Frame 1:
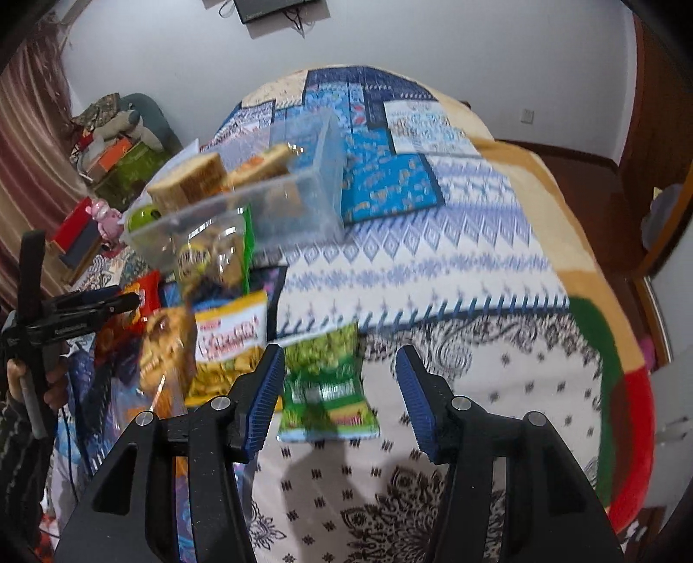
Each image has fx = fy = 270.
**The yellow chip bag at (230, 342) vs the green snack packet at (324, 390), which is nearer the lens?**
I'd say the green snack packet.

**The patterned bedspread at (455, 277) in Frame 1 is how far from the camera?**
Looks like 175 mm.

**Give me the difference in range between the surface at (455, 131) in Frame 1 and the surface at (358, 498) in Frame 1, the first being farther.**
209 mm.

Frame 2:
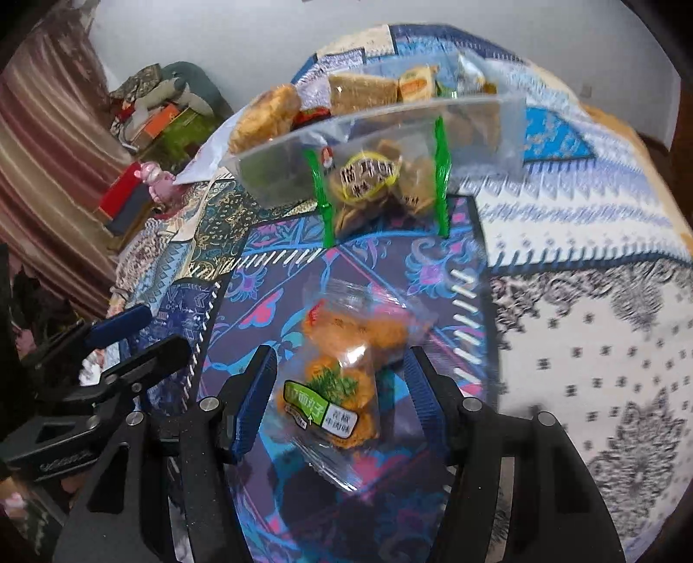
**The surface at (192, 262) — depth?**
Around 254 mm.

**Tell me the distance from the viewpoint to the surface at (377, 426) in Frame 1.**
Somewhere near 133 mm.

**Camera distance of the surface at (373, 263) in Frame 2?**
Depth: 163 mm.

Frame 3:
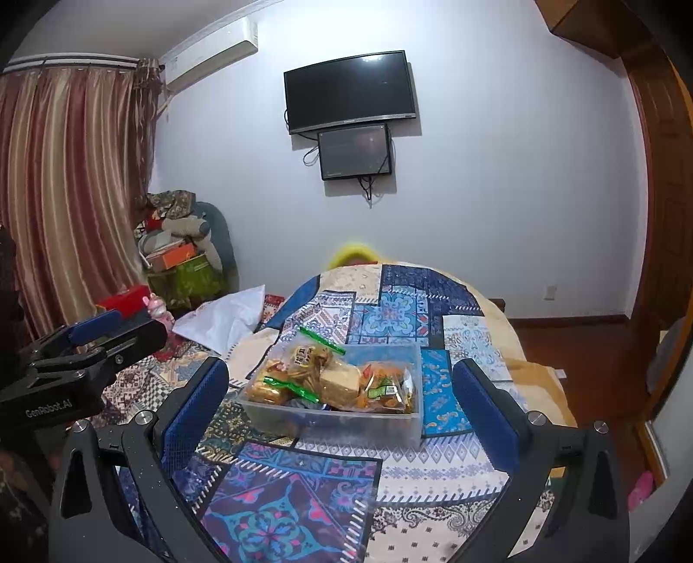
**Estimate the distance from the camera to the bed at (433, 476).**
Approximately 251 mm.

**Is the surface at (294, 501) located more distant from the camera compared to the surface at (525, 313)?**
No.

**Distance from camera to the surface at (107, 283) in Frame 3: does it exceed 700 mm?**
Yes.

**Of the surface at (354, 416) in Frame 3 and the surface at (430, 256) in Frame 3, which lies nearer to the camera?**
the surface at (354, 416) in Frame 3

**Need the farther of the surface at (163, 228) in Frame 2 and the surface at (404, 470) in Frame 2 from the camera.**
The surface at (163, 228) in Frame 2, by depth.

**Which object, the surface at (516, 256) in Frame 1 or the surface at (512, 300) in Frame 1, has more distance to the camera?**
It's the surface at (516, 256) in Frame 1.

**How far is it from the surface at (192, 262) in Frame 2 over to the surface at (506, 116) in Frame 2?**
I'd say 303 mm.

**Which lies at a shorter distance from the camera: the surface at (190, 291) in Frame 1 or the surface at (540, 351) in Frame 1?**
The surface at (540, 351) in Frame 1 is in front.

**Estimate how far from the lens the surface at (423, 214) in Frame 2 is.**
Maybe 145 mm.

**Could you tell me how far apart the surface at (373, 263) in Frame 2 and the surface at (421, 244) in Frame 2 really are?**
It comes to 32 mm.

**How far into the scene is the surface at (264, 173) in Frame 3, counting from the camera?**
Estimated at 1549 mm.

